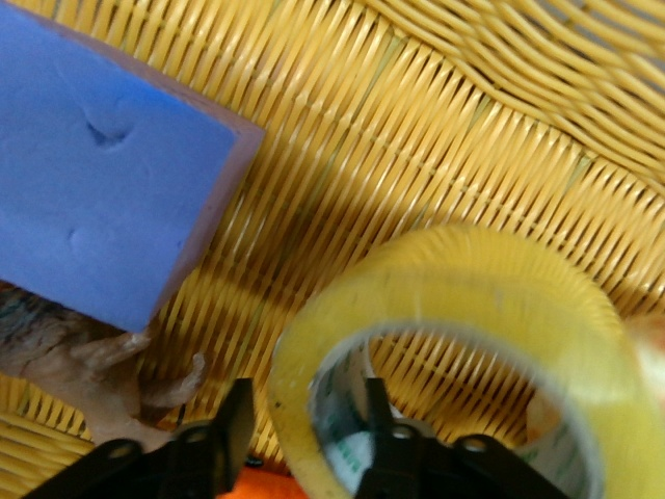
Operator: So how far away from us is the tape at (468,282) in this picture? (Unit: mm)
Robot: 102
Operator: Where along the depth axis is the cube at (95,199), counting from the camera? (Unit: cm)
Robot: 10.2
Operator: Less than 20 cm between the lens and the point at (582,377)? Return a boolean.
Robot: true
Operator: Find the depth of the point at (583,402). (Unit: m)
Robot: 0.101
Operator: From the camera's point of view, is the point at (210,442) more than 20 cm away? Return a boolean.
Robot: false
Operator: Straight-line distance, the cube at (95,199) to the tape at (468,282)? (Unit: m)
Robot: 0.098
